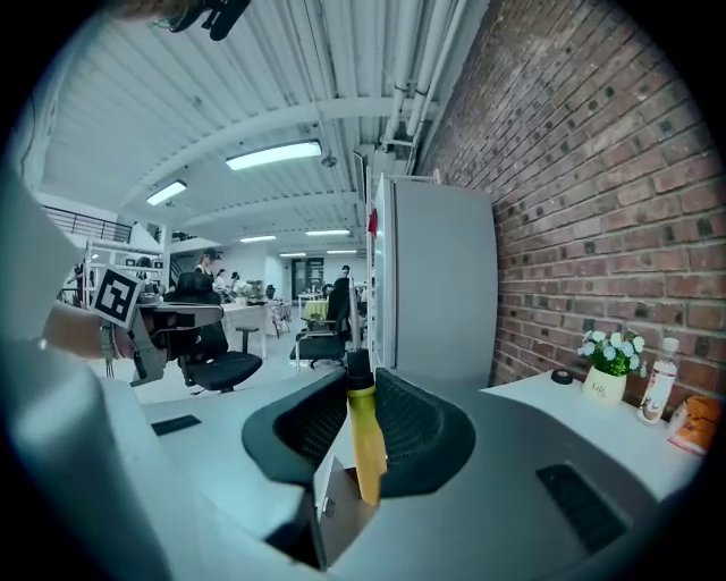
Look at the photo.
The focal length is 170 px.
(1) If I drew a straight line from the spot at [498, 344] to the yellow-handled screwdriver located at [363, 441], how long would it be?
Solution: Estimated: 0.955 metres.
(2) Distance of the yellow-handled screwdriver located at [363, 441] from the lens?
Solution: That's 0.097 metres.
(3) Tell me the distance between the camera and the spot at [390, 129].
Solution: About 1.317 metres from the camera.
